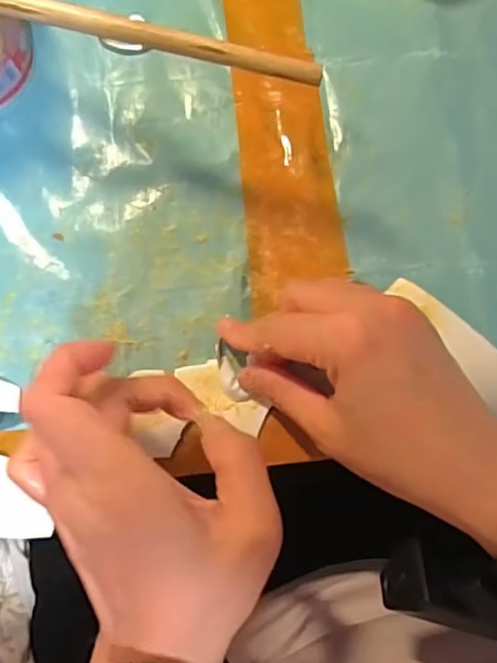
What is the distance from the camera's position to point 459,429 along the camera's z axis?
22.8 cm

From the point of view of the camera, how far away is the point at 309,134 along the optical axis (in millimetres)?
314

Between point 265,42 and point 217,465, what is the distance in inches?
8.86

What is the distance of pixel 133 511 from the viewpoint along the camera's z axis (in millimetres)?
206

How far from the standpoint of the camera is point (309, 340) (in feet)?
0.799

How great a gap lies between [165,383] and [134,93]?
6.32 inches

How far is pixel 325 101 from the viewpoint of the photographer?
317 mm

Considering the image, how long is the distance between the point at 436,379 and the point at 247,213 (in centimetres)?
13.5

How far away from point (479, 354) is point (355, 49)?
0.576 feet

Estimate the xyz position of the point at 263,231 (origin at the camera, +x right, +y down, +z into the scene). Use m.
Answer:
(0.008, -0.051, 0.310)

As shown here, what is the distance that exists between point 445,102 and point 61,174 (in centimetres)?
20.5

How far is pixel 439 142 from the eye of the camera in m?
0.316

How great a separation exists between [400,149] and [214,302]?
128mm

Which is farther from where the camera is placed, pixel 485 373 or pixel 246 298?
pixel 246 298

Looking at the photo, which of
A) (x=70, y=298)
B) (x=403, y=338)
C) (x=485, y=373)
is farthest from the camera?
(x=70, y=298)

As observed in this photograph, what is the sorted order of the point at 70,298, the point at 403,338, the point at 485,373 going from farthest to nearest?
the point at 70,298 → the point at 485,373 → the point at 403,338

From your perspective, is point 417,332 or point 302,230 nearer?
point 417,332

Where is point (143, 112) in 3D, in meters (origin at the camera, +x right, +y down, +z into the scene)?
(-0.054, -0.114, 0.318)

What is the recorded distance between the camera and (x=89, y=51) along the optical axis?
323 mm

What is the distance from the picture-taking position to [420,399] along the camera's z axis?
226mm

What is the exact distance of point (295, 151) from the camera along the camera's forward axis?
0.313 metres

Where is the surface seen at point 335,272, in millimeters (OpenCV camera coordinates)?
(46, -30, 309)
